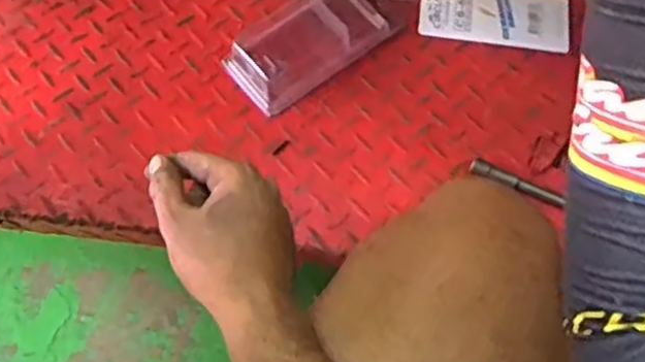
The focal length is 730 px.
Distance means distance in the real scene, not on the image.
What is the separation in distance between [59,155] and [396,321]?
15.28 inches

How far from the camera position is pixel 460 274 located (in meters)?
0.47

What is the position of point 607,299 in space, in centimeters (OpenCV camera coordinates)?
(9.8, 4.1, 26.3)

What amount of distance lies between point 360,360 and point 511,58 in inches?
16.33

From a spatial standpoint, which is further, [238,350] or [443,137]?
[443,137]

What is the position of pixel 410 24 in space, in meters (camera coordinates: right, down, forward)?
(0.088, -0.161, 0.756)

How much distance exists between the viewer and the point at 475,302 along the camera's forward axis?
455 mm

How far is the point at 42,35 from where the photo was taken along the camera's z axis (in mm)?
730

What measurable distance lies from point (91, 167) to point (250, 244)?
291 millimetres

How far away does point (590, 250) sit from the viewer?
0.872 feet

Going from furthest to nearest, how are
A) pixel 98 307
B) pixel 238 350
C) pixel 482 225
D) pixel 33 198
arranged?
pixel 98 307
pixel 33 198
pixel 482 225
pixel 238 350

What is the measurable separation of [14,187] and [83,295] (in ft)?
0.59

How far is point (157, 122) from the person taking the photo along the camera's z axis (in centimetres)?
69.7

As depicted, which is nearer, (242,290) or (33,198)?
(242,290)

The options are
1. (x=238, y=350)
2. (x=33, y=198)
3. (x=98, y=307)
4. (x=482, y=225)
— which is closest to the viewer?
(x=238, y=350)

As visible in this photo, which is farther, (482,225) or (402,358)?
(482,225)

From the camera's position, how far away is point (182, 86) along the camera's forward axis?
71.2 cm

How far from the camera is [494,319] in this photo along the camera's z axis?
446 mm

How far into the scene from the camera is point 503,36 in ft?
2.47

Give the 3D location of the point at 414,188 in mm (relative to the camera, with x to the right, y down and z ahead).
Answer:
(84, 6, 688)

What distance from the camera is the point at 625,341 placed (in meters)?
0.26

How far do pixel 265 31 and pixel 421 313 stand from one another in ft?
1.21

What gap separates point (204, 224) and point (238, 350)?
0.271 ft
